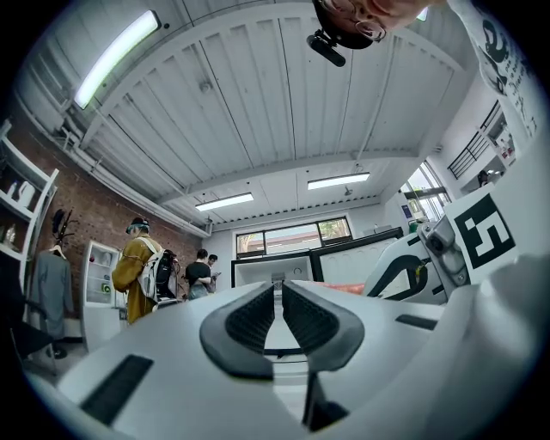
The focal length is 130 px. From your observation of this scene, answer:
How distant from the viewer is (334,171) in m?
2.405

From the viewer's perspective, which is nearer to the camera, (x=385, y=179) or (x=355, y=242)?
(x=355, y=242)

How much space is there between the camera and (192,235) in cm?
344.0

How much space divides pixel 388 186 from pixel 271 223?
11.899ft

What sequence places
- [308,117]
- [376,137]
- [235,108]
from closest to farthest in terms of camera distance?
[235,108] → [308,117] → [376,137]

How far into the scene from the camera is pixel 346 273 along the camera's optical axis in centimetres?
46.7

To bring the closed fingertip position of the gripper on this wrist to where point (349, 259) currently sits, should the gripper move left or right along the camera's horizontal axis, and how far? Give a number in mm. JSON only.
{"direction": "right", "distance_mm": 290}

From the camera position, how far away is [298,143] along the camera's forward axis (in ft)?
5.791

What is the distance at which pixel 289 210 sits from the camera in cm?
367.7

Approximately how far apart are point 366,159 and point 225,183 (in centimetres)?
246.0

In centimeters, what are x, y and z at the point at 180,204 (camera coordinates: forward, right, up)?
(270.2, -229.3, 33.8)

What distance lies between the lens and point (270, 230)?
3974mm

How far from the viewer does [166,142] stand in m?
1.346

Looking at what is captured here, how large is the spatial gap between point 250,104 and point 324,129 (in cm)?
105.1

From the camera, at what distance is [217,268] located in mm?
3476

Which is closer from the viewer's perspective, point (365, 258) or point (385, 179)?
point (365, 258)

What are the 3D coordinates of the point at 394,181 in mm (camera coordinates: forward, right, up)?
(2716, 3156, 1003)

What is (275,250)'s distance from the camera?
374.7 cm

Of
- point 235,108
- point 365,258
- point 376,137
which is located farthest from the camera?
point 376,137

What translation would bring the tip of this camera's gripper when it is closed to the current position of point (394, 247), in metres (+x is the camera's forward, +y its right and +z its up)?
(0.024, 0.147, 0.015)

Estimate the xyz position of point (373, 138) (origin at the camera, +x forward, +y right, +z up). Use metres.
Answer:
(1.675, 1.626, 1.350)

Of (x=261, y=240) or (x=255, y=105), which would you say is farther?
(x=261, y=240)

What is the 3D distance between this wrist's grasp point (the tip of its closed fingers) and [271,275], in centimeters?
72.3

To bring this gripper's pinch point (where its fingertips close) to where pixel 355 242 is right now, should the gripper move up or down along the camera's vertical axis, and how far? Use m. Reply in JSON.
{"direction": "down", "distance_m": 0.045}

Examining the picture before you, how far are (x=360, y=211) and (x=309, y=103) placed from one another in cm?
343.1

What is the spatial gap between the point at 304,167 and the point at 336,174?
0.954 m

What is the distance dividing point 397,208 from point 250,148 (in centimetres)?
473.5
